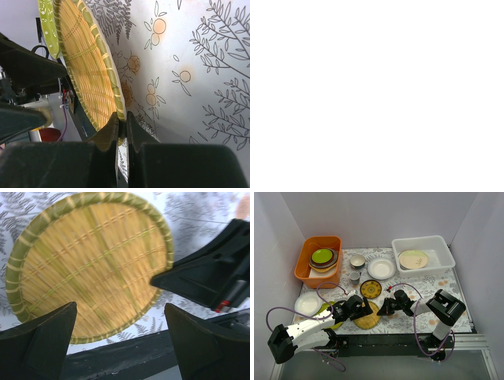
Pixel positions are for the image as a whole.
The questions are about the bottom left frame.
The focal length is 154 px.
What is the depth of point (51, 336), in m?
0.10
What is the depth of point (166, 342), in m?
0.32
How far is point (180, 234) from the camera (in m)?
0.23
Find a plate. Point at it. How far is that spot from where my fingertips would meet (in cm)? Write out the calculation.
Where the fingertips would meet: pixel (120, 306), depth ≈ 14.9 cm
Plate: pixel (86, 258), depth ≈ 16.2 cm
Forward = object depth − fingertip depth = 16.2 − 14.9 = 1.3 cm
Right of the fingertips ≈ -3.6 cm
Down from the fingertips ≈ -4.8 cm
Straight-line distance = √(forward² + right² + down²) = √(1.3² + (-3.6)² + (-4.8)²) = 6.1 cm
